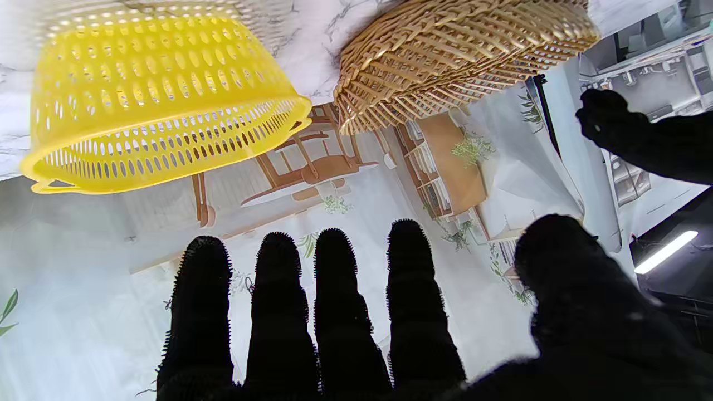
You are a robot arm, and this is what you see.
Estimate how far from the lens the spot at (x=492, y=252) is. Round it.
Maybe 108 centimeters.
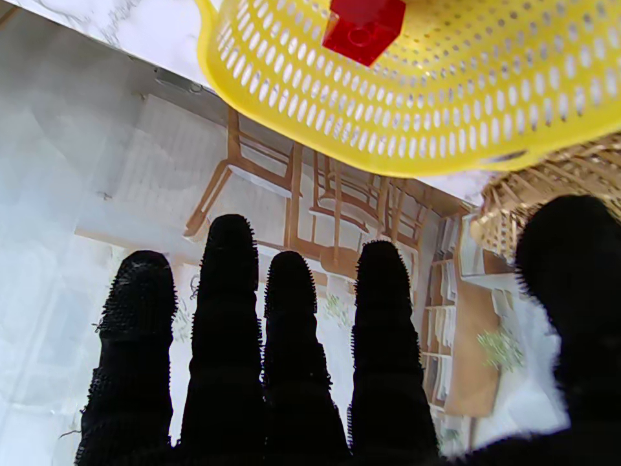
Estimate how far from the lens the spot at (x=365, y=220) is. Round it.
Maybe 75 centimeters.
